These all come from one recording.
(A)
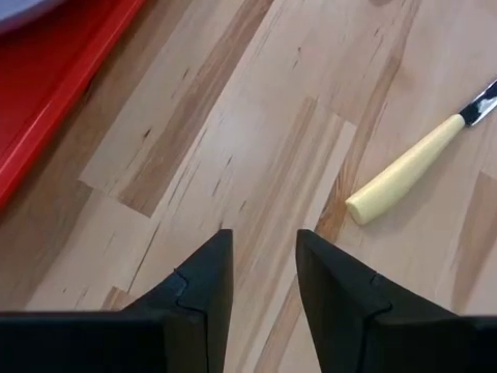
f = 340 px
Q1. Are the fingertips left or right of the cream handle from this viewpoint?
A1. left

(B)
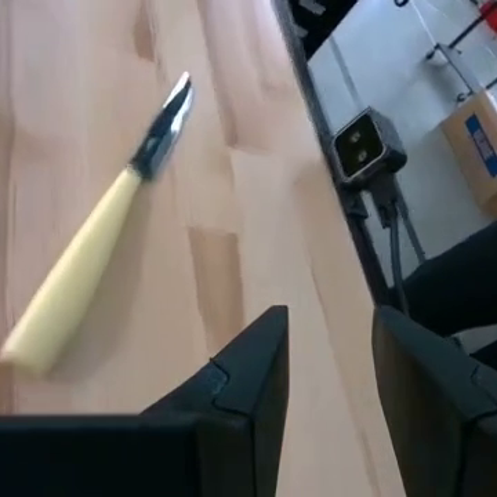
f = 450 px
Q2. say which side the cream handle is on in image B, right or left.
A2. left

